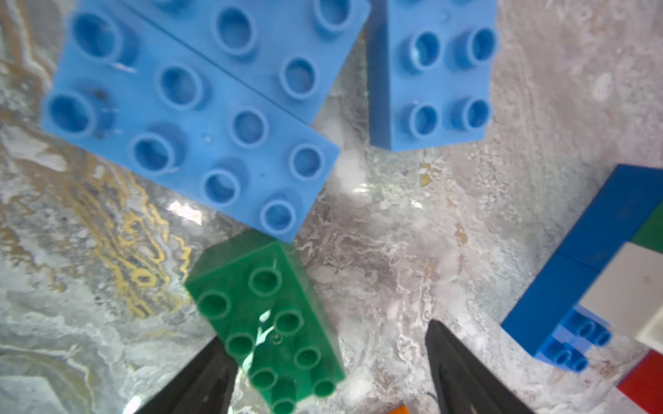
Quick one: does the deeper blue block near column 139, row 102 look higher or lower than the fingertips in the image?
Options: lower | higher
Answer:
higher
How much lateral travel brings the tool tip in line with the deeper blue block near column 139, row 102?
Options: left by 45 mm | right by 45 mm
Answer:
left by 45 mm
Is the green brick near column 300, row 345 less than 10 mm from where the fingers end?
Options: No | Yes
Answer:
No
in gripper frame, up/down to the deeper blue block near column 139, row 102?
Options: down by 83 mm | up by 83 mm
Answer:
up by 83 mm
